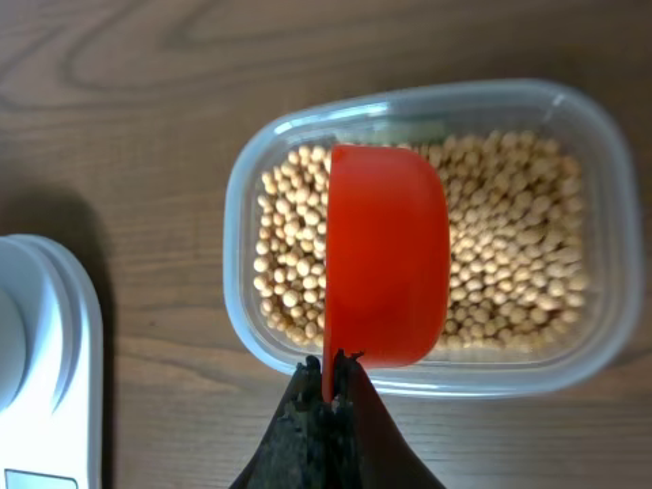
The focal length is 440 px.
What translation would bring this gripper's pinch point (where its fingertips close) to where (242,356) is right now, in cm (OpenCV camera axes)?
(-4.9, 3.4, 17.5)

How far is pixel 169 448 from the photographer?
0.28 m

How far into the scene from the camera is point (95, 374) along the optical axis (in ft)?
0.94

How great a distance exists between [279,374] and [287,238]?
96mm

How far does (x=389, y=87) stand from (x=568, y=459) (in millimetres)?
214

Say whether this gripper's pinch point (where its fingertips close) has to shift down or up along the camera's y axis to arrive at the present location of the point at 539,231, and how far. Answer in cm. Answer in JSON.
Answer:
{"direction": "up", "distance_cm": 4.0}

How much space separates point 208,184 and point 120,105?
4.09 inches

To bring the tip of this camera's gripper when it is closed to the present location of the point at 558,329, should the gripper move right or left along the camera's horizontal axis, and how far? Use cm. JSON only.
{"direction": "right", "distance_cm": 9.3}

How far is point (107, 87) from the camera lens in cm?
32.9

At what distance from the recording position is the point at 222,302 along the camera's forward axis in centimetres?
27.8

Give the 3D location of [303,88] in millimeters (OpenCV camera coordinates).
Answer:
(-14, -98, 276)

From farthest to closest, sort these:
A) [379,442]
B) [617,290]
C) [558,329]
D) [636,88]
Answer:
[636,88] > [558,329] > [617,290] > [379,442]

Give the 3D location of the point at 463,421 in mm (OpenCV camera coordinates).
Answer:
(70, 91, 226)

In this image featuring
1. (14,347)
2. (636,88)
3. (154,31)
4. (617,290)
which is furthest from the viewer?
(154,31)

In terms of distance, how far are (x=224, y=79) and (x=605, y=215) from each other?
0.785 feet

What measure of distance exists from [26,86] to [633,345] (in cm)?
45.9

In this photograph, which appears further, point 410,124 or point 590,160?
point 410,124

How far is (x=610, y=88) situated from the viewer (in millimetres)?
221

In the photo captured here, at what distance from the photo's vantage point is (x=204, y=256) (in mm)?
286

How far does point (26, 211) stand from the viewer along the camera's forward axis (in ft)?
1.13

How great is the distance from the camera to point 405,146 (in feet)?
0.65

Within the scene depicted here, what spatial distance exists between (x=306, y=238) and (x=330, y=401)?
0.442ft

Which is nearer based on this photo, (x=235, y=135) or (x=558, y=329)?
(x=558, y=329)

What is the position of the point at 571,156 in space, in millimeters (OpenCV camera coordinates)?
(97, -35, 175)

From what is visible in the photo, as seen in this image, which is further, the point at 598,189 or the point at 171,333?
the point at 171,333

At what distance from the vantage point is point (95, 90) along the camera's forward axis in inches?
13.10

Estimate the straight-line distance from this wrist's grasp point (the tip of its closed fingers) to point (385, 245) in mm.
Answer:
39
